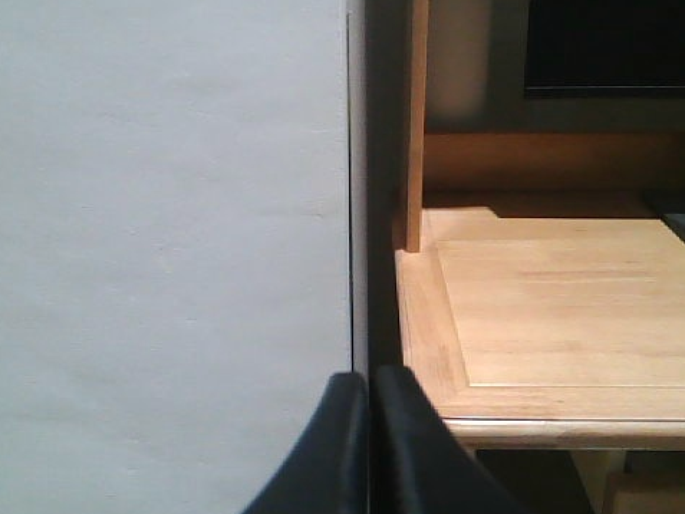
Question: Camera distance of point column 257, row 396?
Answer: 84.6 centimeters.

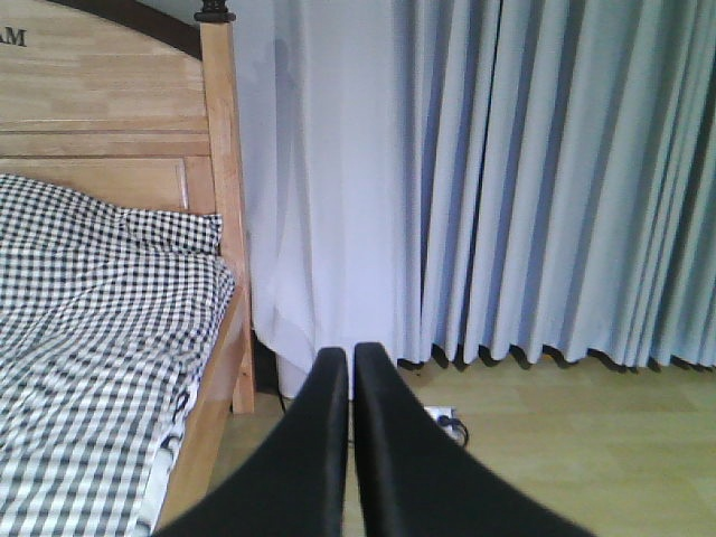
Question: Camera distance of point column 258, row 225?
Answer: 145.4 centimeters.

